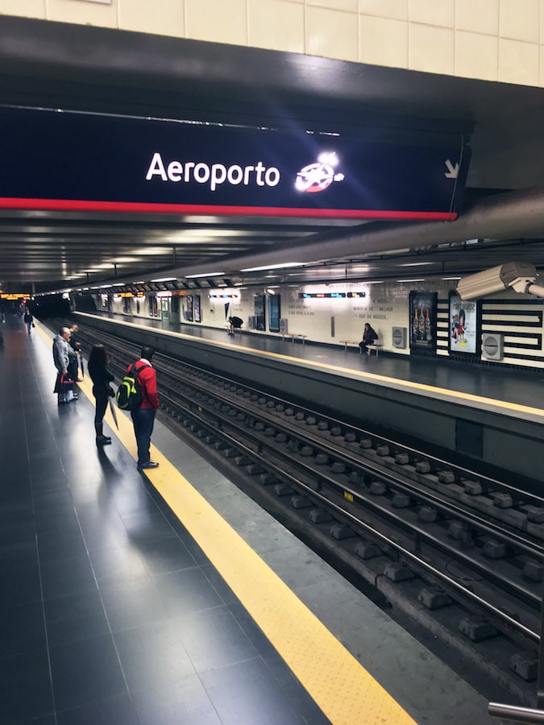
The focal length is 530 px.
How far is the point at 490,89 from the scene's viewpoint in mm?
3008

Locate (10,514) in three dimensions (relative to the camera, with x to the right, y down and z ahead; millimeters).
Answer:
(-2658, 1541, 5391)

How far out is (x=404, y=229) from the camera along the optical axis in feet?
16.4

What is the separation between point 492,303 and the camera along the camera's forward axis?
484 inches

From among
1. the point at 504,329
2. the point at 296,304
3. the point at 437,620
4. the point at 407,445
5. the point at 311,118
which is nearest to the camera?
the point at 311,118

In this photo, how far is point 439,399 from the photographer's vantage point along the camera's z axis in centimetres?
943

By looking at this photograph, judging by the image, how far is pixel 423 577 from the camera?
4855 millimetres

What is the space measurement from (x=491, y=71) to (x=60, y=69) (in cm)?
226

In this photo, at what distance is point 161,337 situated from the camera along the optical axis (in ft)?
86.9

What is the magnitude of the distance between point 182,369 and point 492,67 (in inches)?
680

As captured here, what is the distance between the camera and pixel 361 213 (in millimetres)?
3291

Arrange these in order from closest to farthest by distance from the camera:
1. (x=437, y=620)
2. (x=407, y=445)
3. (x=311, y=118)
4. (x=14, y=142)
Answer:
(x=14, y=142), (x=311, y=118), (x=437, y=620), (x=407, y=445)

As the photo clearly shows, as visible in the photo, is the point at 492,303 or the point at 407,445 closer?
the point at 407,445

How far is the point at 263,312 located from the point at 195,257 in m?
11.4

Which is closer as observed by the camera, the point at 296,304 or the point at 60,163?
the point at 60,163

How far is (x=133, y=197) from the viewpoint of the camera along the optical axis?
2783 mm

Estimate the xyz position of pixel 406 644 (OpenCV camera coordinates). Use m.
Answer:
(0.91, 1.90, 3.58)

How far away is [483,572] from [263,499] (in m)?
3.10

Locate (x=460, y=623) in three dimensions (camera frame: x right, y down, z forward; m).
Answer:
(1.45, 2.01, 4.09)

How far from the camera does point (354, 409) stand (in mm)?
12320

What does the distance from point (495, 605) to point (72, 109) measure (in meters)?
4.79

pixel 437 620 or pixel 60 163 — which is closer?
pixel 60 163

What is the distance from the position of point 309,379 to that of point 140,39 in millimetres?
11813
